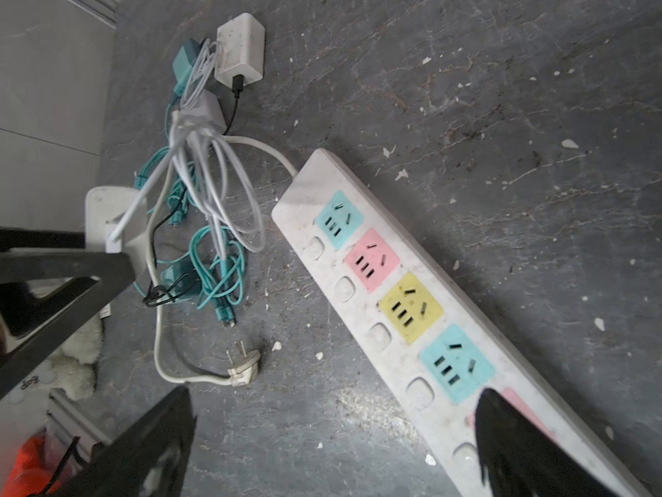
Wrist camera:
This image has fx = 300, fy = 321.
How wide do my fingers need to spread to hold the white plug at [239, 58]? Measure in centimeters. 5.5
